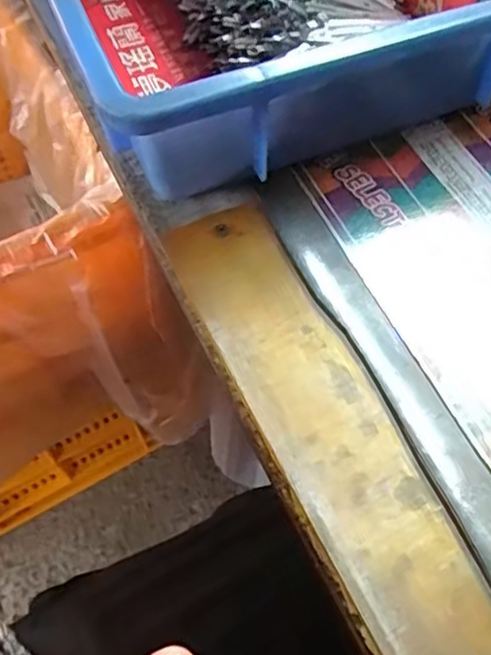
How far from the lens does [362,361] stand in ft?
0.938

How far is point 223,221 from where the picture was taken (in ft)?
1.102

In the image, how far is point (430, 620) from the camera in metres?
0.231

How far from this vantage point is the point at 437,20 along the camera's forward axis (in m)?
0.293

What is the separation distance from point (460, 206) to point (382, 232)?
0.051 meters

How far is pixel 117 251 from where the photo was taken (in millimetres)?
526

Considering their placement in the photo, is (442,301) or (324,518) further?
(442,301)

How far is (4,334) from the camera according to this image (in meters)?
0.556

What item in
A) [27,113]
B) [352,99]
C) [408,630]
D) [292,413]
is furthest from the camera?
[27,113]

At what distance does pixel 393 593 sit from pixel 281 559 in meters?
0.197

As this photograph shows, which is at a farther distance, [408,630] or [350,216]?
[350,216]

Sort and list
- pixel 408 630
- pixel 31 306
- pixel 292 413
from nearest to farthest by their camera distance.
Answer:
pixel 408 630, pixel 292 413, pixel 31 306

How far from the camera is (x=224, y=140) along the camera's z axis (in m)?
0.299

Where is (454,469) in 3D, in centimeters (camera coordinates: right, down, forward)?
(8.9, 6.0, 25.8)

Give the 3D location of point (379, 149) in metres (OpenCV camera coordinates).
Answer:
(0.079, -0.104, 0.356)

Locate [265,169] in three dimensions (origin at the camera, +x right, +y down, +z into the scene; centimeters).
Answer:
(1.1, -8.4, 33.2)

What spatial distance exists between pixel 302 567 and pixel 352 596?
190mm

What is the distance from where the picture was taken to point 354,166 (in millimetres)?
349

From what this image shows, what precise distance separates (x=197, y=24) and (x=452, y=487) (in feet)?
1.007

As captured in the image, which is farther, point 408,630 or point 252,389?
point 252,389

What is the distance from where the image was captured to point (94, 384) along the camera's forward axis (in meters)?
0.671

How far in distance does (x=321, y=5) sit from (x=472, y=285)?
0.541ft

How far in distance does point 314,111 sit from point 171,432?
0.416 m
